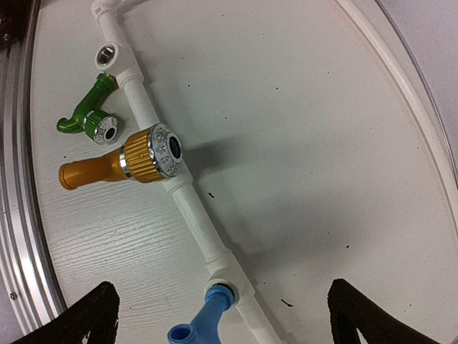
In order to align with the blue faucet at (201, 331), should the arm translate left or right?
That's left.
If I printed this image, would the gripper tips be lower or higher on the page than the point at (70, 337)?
The gripper tips are higher in the image.
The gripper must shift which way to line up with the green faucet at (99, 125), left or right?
Left, as far as I can tell.
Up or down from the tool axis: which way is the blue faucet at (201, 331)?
It's down in the gripper's frame.
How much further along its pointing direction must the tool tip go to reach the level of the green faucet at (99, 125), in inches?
Looks like 7.9 inches.
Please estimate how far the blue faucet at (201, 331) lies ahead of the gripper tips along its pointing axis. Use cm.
1.7 centimeters in the pointing direction.
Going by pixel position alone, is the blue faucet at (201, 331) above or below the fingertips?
The blue faucet at (201, 331) appears below the fingertips in the camera image.
